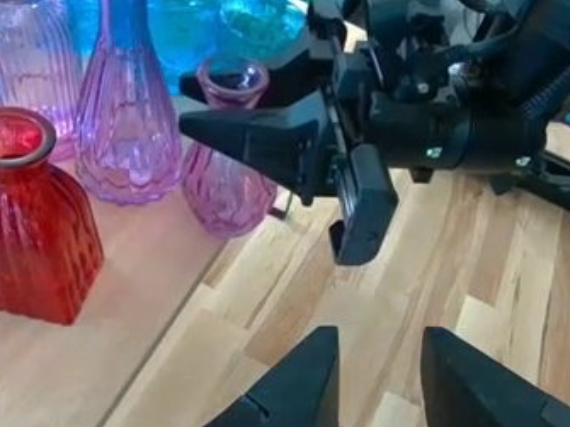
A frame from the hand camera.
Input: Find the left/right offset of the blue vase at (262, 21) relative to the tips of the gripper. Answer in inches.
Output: Approximately 2.4 inches to the left.
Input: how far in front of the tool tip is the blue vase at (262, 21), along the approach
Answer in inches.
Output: Looks like 11.9 inches.
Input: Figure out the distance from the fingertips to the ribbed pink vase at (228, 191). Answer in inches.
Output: The fingertips are 9.7 inches from the ribbed pink vase at (228, 191).
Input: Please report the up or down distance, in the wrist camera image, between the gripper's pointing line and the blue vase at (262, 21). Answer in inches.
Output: Around 3.1 inches up, I think.
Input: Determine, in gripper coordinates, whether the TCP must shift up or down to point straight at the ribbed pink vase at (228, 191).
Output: For pointing at the ribbed pink vase at (228, 191), the required vertical shift in the end effector's frame is down.
